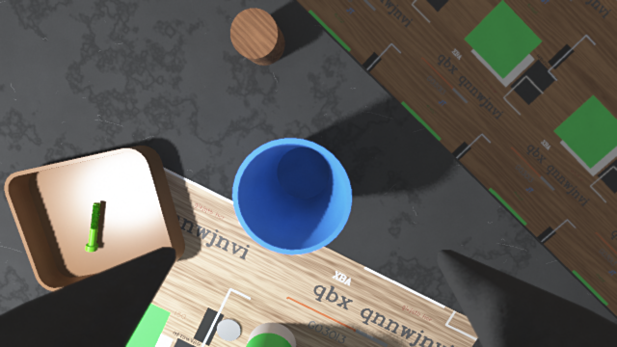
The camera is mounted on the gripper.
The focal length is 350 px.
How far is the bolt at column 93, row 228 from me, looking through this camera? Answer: About 296 mm.
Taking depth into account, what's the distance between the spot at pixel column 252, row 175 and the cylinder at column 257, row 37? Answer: Looks like 94 mm.
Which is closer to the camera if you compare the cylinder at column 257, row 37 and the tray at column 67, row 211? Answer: Should be the cylinder.
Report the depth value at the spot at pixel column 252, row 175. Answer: It's roughly 222 mm from the lens.
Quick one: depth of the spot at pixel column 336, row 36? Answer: Close to 855 mm.
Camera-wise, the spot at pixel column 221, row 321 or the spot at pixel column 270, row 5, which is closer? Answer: Should be the spot at pixel column 270, row 5.
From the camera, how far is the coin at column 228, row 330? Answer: The camera is 313 mm from the coin at column 228, row 330.
